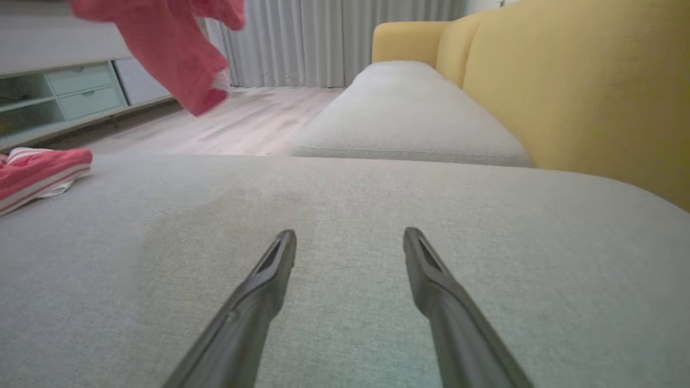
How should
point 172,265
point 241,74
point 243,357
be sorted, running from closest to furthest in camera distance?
point 243,357 → point 172,265 → point 241,74

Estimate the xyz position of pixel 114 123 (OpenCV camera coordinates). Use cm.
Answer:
(-184.7, -73.7, 206.2)

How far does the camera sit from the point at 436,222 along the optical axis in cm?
26.1

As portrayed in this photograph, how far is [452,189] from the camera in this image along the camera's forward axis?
31.9 centimetres

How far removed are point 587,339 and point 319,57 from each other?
379.0 centimetres

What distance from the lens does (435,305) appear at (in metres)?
0.08

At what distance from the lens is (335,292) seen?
0.638ft

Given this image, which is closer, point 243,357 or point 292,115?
point 243,357

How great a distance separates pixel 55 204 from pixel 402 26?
2777 mm

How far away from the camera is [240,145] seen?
64.51 inches

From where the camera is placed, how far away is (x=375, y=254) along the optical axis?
223 mm

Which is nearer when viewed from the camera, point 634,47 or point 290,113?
point 634,47

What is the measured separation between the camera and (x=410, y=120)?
0.65 metres

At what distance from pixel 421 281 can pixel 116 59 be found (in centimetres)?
264.7

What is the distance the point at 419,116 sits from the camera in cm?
66.8

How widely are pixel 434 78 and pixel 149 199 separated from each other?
1.42m

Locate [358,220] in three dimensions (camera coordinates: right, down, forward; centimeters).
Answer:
(1.3, 0.4, 26.4)
